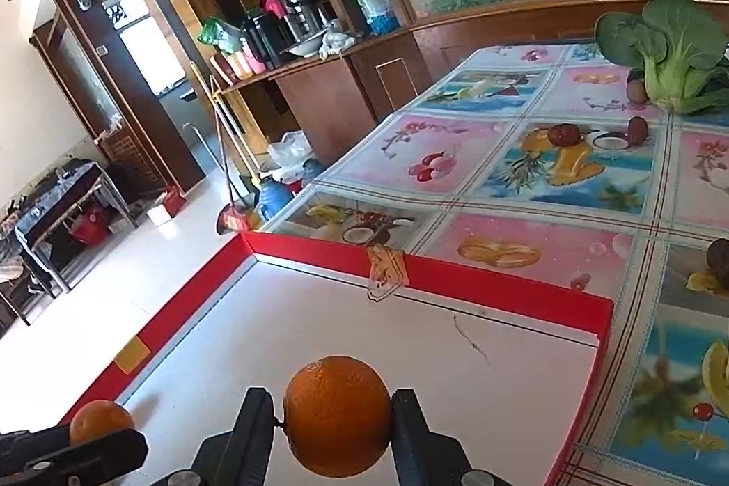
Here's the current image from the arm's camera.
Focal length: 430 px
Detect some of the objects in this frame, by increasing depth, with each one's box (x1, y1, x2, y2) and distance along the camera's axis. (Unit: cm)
dark brown date: [626, 116, 648, 147]; 24.7 cm
dark brown date: [547, 123, 582, 147]; 28.2 cm
red bucket: [70, 206, 110, 246]; 354.7 cm

